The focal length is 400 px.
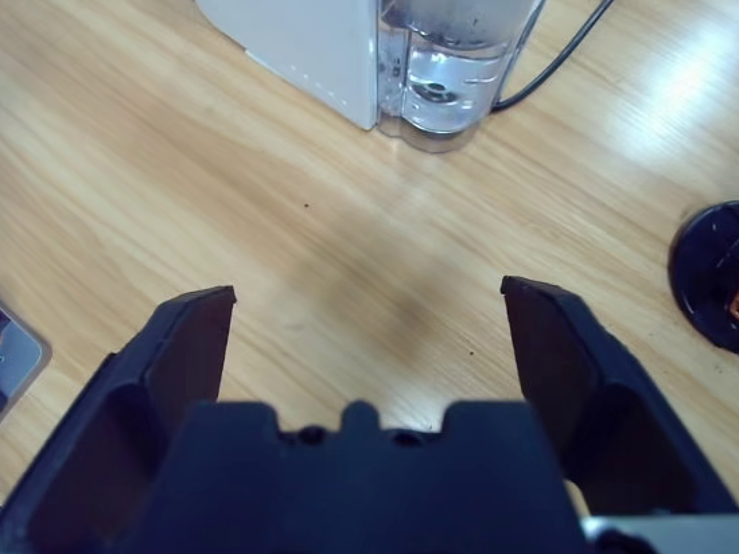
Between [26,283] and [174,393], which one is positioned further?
[26,283]

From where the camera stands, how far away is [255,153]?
31.3cm

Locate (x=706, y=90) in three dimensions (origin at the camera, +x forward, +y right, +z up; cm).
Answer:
(32.0, 25.9, 14.4)

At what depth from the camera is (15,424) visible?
10.39 inches

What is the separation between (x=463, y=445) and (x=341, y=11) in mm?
241

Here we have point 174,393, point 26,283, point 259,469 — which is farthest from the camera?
point 26,283

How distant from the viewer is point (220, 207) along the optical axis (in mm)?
302

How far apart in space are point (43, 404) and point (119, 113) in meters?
0.23

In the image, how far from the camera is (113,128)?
1.053 ft

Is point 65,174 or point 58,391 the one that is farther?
point 65,174

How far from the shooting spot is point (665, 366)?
0.27 metres

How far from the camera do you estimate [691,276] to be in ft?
0.91

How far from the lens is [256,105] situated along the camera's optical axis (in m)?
0.32

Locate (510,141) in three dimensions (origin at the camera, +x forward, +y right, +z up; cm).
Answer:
(31.2, 10.6, 10.1)

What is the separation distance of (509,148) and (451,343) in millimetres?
154

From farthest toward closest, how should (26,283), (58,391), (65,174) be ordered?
(65,174)
(26,283)
(58,391)

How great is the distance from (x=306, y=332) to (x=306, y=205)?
9.6 cm

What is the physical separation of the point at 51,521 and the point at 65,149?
358mm

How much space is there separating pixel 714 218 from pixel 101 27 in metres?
0.50

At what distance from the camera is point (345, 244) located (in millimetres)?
294

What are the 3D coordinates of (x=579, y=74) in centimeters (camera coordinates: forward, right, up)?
(32.5, 16.2, 15.6)

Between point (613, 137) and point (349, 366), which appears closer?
point (349, 366)

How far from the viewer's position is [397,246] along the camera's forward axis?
11.53 inches
